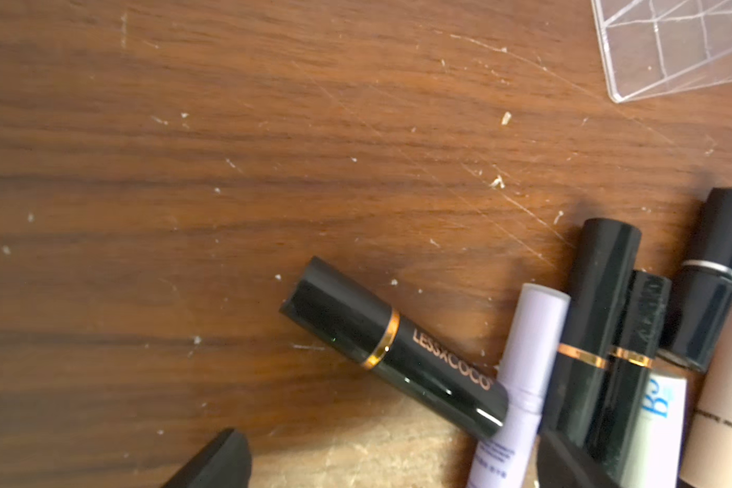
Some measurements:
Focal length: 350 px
Question: A card covers exactly one half of the image, left or right. Which half must it be if the lavender lipstick is hidden?
Answer: right

Question: In image pixels, stepping by dx = x of the lavender lipstick minus x of the gold-banded black tube moves you which way, left or right?
Answer: right

